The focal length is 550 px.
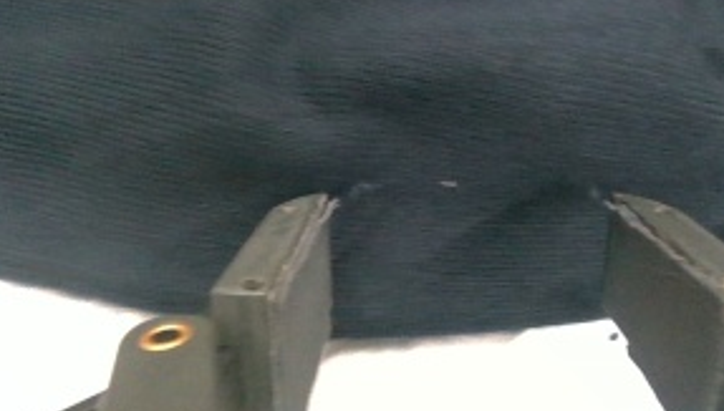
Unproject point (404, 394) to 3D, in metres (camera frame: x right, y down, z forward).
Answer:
(0.009, 0.037, 0.107)

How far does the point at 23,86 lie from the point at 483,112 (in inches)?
3.17

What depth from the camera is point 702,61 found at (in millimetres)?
97

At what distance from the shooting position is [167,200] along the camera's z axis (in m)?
0.100

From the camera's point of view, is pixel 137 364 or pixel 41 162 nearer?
pixel 137 364

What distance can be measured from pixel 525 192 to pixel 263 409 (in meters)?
0.058

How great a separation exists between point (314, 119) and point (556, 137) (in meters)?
0.042

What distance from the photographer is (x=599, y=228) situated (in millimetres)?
101

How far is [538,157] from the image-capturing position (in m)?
0.094

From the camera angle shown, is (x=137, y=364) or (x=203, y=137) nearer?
(x=137, y=364)

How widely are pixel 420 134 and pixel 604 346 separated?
1.97 inches

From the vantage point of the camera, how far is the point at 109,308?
9.6 centimetres

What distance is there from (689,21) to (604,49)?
31mm

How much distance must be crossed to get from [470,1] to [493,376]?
7.5cm

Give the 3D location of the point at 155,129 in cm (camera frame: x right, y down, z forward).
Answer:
(-3.6, -1.3, 9.8)

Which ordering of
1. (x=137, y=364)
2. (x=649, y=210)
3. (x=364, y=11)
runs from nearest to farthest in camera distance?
(x=137, y=364)
(x=649, y=210)
(x=364, y=11)

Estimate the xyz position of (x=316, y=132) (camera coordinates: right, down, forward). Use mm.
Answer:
(-8, -13, 96)

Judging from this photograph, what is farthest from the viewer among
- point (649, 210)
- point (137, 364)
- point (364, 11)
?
point (364, 11)

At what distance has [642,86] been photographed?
0.090 m

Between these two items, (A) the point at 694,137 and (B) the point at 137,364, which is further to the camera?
(A) the point at 694,137

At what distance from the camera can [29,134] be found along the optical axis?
101 millimetres

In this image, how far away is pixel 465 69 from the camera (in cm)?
10.2

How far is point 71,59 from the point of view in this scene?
0.336 ft
